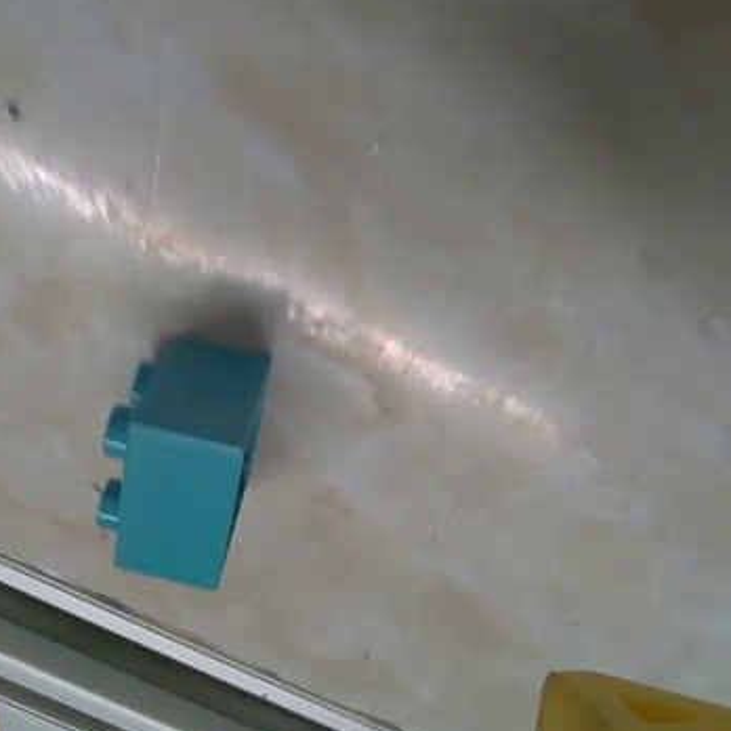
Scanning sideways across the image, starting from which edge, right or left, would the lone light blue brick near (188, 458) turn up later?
right
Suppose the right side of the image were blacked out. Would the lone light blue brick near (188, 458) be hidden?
no
